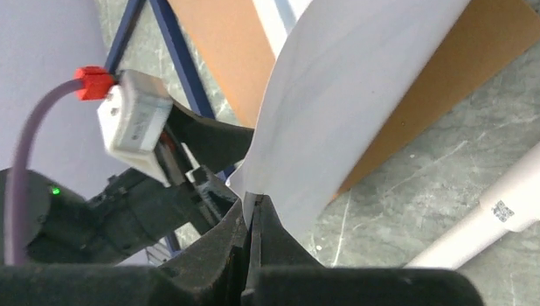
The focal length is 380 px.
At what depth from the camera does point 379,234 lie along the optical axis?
360mm

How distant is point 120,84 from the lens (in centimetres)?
24.4

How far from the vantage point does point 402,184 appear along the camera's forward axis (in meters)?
0.33

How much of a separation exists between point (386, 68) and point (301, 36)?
0.04 meters

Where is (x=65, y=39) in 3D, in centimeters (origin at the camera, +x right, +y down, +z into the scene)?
(-43.4, -24.1, 79.9)

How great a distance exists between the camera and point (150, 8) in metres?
0.61

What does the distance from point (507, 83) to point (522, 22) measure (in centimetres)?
3.8

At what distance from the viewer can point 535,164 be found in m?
0.22

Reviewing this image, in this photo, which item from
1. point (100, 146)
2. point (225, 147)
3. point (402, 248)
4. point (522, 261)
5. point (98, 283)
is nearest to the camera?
point (98, 283)

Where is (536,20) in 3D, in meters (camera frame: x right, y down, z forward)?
(0.156, -0.078, 0.220)

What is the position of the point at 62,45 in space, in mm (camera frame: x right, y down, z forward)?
(-440, -229, 796)

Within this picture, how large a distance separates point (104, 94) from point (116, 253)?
4.68 inches

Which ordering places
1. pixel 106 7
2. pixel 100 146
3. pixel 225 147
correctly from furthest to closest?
pixel 100 146 → pixel 106 7 → pixel 225 147

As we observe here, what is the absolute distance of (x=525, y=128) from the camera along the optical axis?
0.24 meters

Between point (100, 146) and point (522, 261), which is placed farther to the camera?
point (100, 146)

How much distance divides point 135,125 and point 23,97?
678 mm

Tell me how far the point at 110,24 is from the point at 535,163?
0.78 metres

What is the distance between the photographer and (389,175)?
1.096 feet

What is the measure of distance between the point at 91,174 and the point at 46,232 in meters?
0.68

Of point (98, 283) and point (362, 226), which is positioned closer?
point (98, 283)

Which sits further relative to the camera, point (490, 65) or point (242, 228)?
point (490, 65)

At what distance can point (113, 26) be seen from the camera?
0.76 metres

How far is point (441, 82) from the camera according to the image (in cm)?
27.3
